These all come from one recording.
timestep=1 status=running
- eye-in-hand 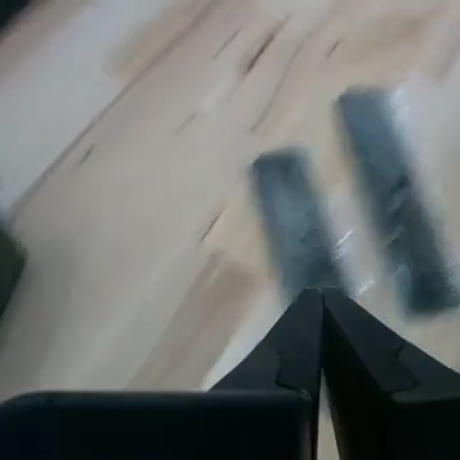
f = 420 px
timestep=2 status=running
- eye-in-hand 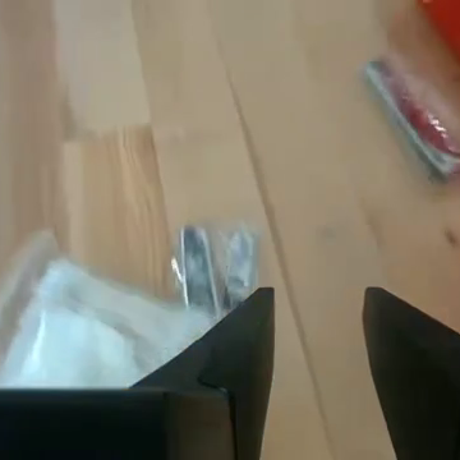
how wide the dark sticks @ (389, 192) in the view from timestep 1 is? 2.8 centimeters.
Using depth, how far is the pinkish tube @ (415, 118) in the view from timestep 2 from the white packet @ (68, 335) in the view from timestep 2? 18.2 centimeters.
